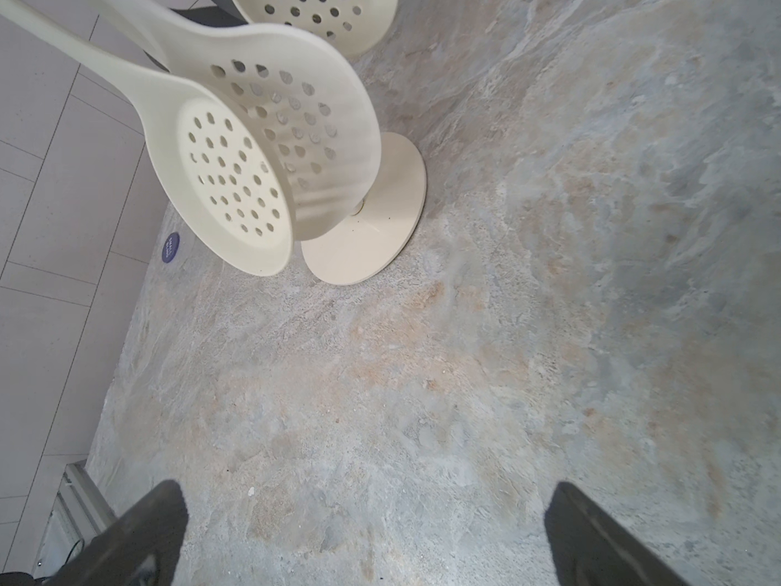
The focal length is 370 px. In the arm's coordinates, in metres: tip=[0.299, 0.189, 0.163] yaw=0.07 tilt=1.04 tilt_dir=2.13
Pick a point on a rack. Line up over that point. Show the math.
Rack: at (369, 256)
Going straight down, the gripper lands at: (537, 475)
Offset right in the picture ≈ -0.112 m
Offset up in the picture ≈ 0.159 m
Picture right, in the arm's axes = (cos(yaw), sin(yaw)) = (cos(0.07), sin(0.07)) = (0.998, 0.070)
Picture up, in the arm's axes = (-sin(yaw), cos(yaw)) = (-0.070, 0.998)
Move = offset right × picture right + offset up × picture up = -0.112 × (0.998, 0.070) + 0.159 × (-0.070, 0.998) = (-0.123, 0.151) m
Target = tip + move = (0.299, 0.189) + (-0.123, 0.151) = (0.176, 0.340) m
Distance to move = √((-0.123)² + 0.151²) = 0.195 m
Lined up to begin with (within 0.02 m)? 0.195 ≥ 0.02, so no
